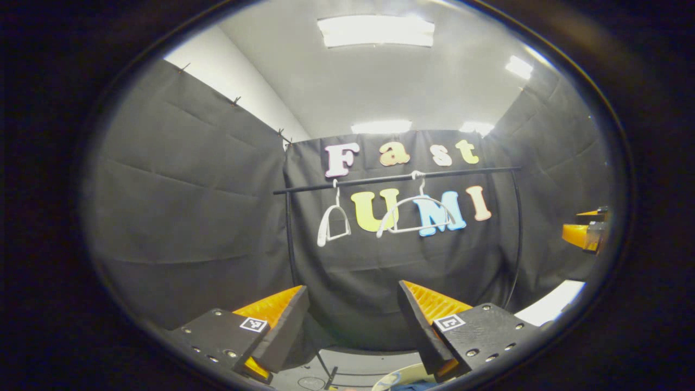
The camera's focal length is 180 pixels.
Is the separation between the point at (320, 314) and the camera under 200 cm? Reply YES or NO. YES
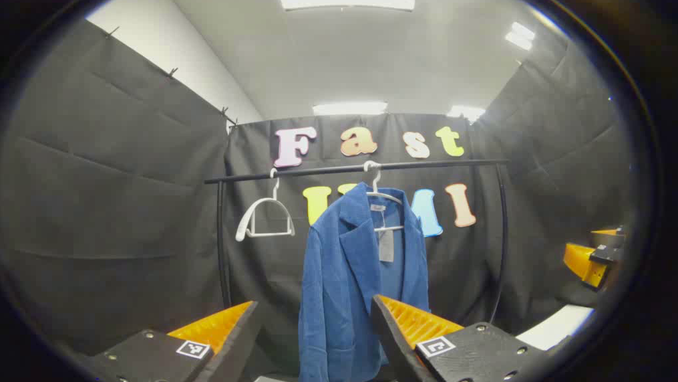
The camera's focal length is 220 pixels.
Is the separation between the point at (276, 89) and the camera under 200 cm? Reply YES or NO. NO
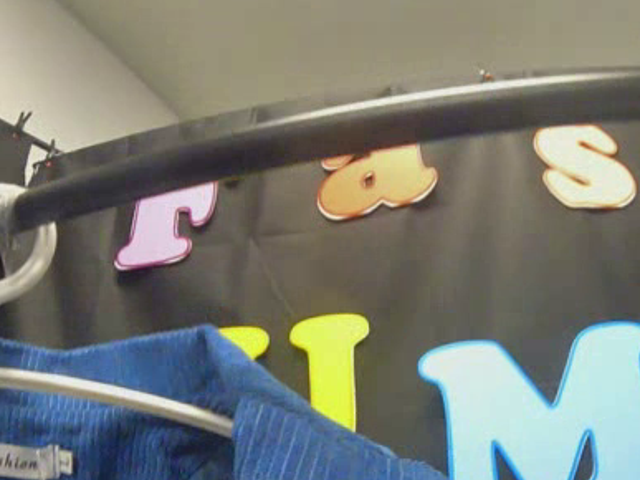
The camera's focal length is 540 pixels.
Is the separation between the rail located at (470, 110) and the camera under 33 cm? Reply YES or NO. YES
